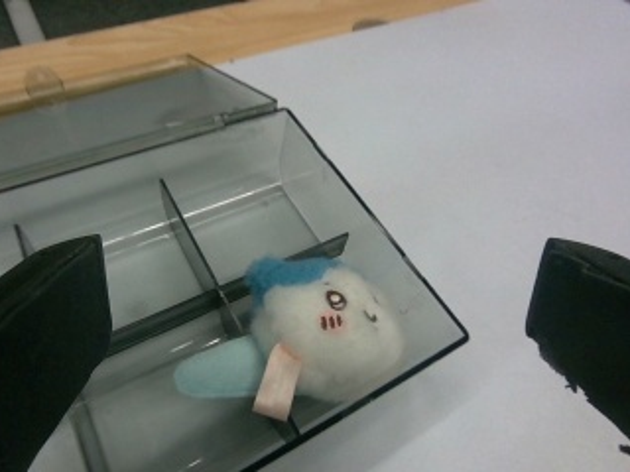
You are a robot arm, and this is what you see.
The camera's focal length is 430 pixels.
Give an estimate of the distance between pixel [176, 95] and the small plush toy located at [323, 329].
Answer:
7.0 inches
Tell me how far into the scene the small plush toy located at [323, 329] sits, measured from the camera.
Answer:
5.3 inches
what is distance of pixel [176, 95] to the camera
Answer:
9.6 inches
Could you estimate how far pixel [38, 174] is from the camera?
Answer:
6.0 inches
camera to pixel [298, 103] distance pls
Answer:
10.5 inches
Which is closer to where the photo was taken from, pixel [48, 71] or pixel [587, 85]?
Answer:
Pixel [48, 71]
